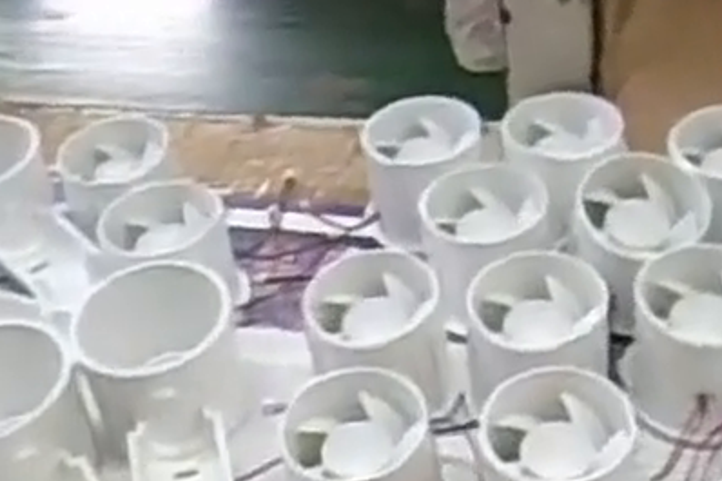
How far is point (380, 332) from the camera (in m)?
0.479
